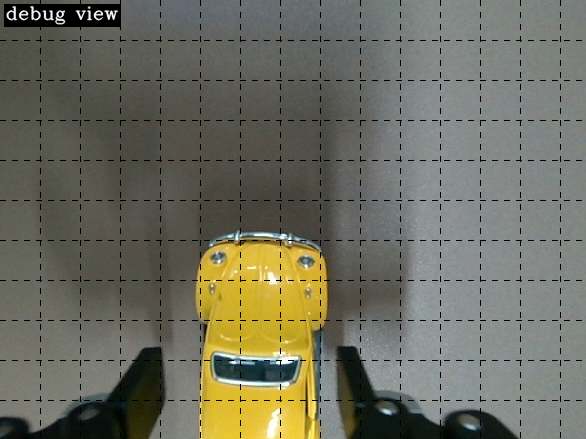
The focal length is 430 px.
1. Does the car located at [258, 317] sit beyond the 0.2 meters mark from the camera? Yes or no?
No.
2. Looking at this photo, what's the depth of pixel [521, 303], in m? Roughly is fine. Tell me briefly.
Maybe 0.16 meters.
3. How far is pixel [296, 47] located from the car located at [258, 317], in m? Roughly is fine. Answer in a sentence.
My estimate is 0.10 meters.
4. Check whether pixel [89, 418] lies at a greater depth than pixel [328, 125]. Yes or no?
No.
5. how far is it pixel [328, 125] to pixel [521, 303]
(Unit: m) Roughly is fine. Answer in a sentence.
That's roughly 0.10 meters.
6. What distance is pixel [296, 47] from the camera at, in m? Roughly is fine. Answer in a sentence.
The depth is 0.15 meters.
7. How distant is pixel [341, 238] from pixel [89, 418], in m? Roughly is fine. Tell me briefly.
Approximately 0.10 meters.
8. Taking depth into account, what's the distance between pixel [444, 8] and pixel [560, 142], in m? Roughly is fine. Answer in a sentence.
My estimate is 0.06 meters.
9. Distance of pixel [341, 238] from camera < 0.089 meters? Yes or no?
No.
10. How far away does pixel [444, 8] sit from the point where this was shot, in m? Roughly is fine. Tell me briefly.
Around 0.15 meters.
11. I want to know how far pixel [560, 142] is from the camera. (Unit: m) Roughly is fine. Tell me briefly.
Approximately 0.16 meters.
